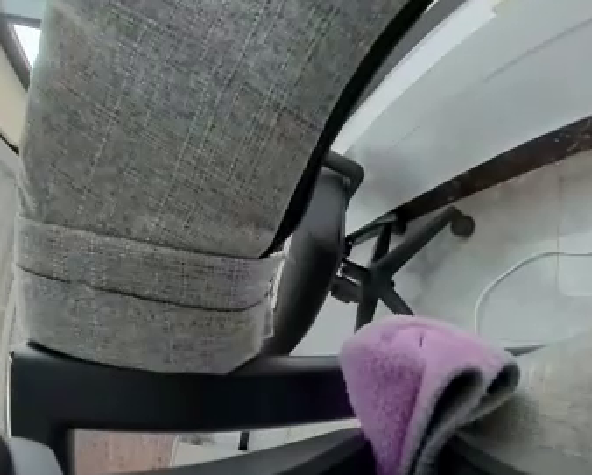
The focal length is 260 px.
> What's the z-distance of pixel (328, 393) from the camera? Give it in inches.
5.1 in
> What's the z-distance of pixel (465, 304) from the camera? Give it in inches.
23.7 in
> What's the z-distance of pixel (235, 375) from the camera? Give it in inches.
4.9 in
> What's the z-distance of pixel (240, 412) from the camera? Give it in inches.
4.7 in
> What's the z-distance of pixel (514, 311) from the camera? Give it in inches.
17.4 in
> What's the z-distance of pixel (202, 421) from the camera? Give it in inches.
4.6 in
